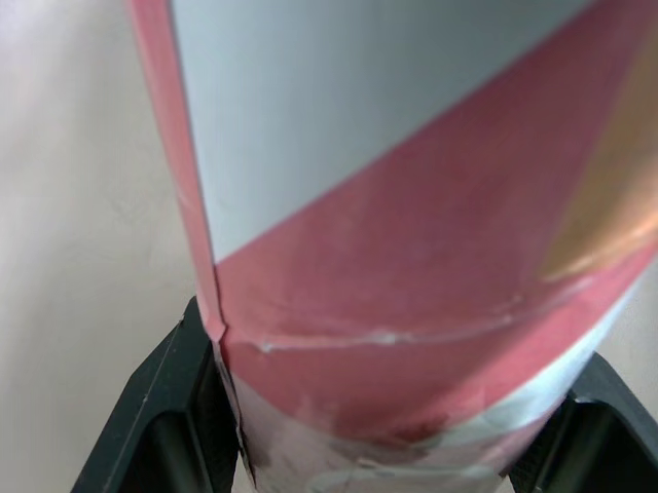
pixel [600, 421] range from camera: 6 cm
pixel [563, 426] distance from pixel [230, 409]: 6 cm
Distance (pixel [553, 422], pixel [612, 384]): 1 cm
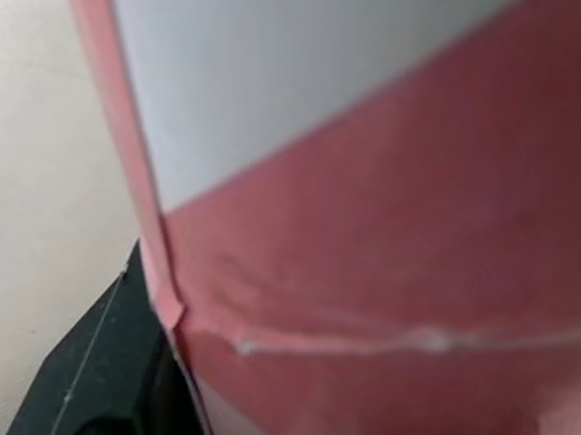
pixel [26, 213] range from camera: 12 cm
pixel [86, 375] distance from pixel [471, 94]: 5 cm
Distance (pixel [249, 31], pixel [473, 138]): 2 cm
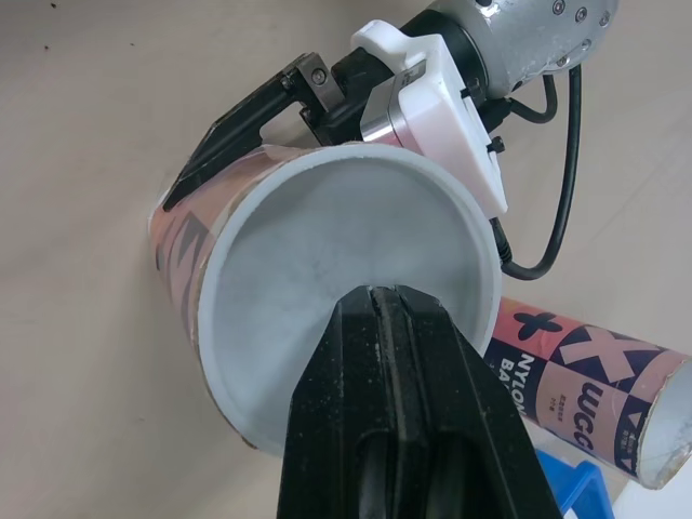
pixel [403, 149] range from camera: 9 cm
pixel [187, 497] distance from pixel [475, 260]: 19 cm
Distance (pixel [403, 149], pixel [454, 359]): 5 cm
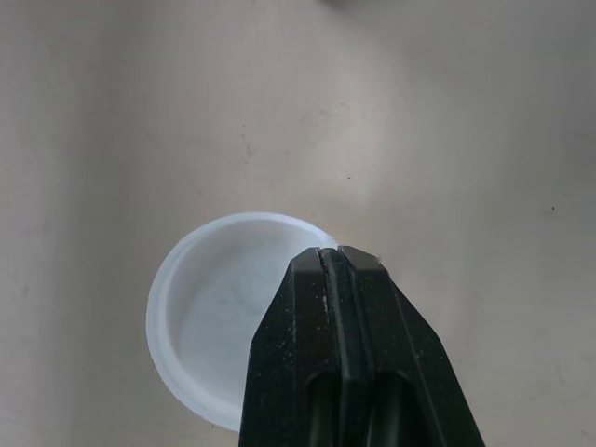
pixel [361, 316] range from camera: 6 cm
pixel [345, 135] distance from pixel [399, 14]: 4 cm
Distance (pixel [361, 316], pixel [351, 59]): 8 cm
